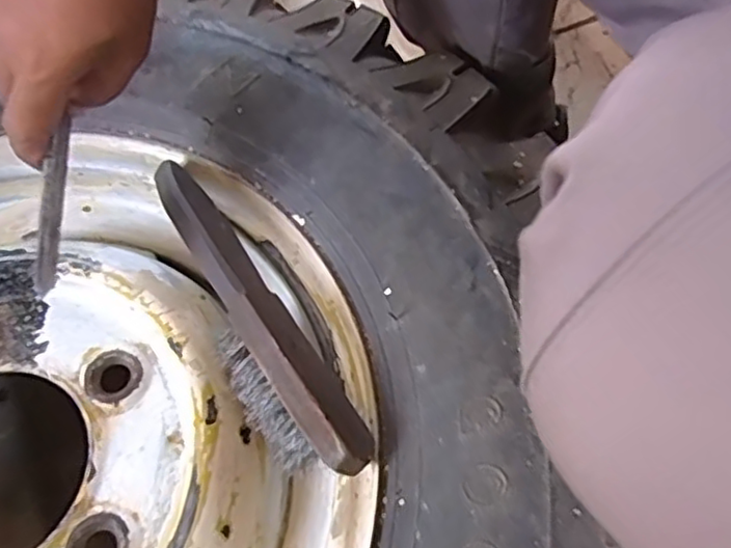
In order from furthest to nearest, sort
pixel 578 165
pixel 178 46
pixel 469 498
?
pixel 178 46 > pixel 469 498 > pixel 578 165

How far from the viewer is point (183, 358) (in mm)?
403

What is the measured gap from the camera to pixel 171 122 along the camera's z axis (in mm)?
463

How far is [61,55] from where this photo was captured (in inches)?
12.45

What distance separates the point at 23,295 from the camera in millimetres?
442

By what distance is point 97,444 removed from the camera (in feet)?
1.302

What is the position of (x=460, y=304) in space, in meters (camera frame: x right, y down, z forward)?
(0.052, 0.017, 0.374)

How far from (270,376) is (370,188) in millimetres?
127

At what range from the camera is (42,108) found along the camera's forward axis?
1.093 ft

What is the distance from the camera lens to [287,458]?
1.218 ft

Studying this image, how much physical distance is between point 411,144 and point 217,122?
0.132 metres

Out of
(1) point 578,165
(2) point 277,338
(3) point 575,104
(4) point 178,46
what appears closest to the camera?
(1) point 578,165

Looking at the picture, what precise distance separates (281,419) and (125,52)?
207mm

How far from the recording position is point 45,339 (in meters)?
0.431

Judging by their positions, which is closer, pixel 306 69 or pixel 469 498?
pixel 469 498

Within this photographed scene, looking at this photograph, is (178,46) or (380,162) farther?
(178,46)

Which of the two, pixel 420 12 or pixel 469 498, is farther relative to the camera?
pixel 420 12

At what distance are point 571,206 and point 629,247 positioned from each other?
0.57 inches

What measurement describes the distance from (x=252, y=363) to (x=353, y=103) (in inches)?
6.92

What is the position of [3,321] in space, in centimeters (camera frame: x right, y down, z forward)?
(-22.9, 3.0, 43.7)

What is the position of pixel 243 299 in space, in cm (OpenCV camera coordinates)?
(-6.9, 1.4, 38.9)

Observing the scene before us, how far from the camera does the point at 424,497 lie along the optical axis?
0.340m

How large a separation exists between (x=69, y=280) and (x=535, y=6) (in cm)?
34.1
